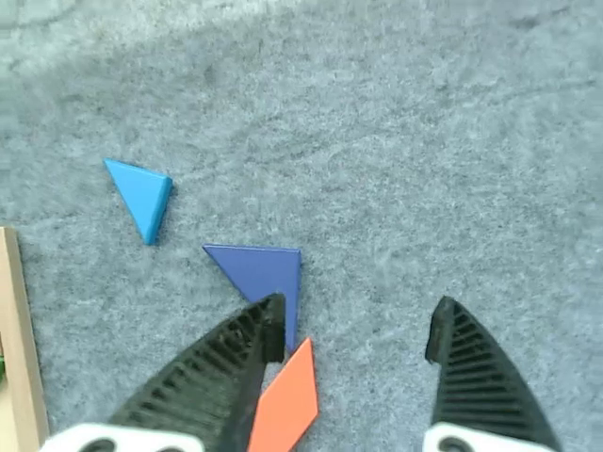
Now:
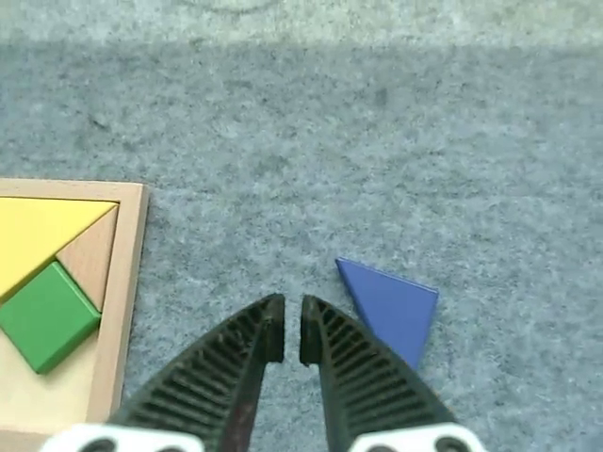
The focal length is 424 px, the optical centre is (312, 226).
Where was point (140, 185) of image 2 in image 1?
[2, 228]
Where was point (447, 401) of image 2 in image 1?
[331, 341]
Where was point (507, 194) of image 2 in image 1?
[346, 140]
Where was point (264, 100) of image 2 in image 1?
[98, 109]
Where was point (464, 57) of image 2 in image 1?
[279, 12]
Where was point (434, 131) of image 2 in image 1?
[268, 96]
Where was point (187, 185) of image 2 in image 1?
[50, 215]
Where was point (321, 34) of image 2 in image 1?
[135, 24]
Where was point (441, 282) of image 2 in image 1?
[305, 239]
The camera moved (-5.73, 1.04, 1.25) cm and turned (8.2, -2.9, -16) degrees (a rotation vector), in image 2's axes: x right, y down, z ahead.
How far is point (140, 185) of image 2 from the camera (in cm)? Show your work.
In image 1: (2, 228)
Lens distortion: small
Without the rotation = (2, 228) rotated by (-8.2, 2.9, 16) degrees = (37, 207)
Shift in x = 37 − 140 = -103 px
Pixels from centre = 37 − 312 = -275 px
Depth = (focal length × move right − pixels from centre × move ahead) / shift = (424 × (-5.73) − (-275) × 1.25) / (-103) = (-2429.52 − (-343.75)) / (-103) = -2085.77 / (-103) = 20.3 cm
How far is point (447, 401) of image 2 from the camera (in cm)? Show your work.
In image 1: (331, 341)
Lens distortion: small
Without the rotation = (331, 341) rotated by (-8.2, 2.9, 16) degrees = (311, 413)
Shift in x = 311 − 447 = -136 px
Pixels from centre = 311 − 312 = -1 px
Depth = (focal length × move right − pixels from centre × move ahead) / shift = (424 × (-5.73) − (-1) × 1.25) / (-136) = (-2429.52 − (-1.25)) / (-136) = -2428.27 / (-136) = 17.9 cm
